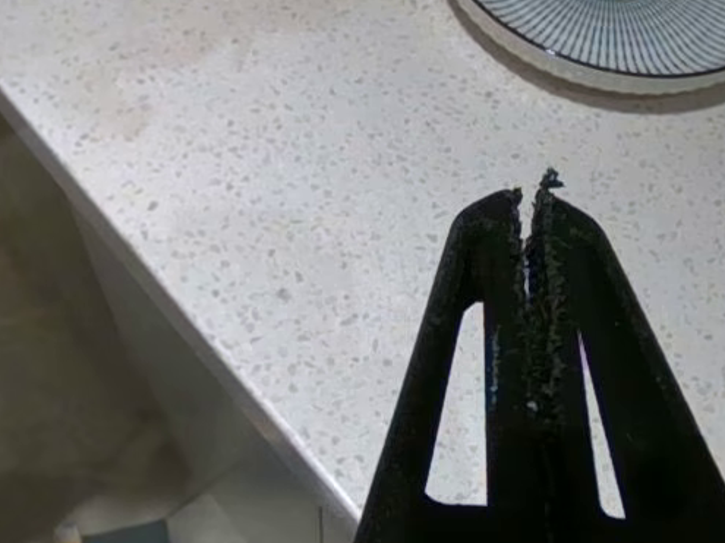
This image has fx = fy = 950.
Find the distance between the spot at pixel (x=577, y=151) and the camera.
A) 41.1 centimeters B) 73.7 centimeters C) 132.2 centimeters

A)

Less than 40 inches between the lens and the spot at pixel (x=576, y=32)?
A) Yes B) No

A)

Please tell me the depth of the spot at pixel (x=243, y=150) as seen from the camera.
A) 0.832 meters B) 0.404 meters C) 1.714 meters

B)

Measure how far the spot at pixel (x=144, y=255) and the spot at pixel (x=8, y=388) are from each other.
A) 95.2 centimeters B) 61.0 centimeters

A)

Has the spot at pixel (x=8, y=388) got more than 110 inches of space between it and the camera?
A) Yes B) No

B)

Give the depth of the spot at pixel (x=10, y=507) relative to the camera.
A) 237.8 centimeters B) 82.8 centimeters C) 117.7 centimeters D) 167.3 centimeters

C)

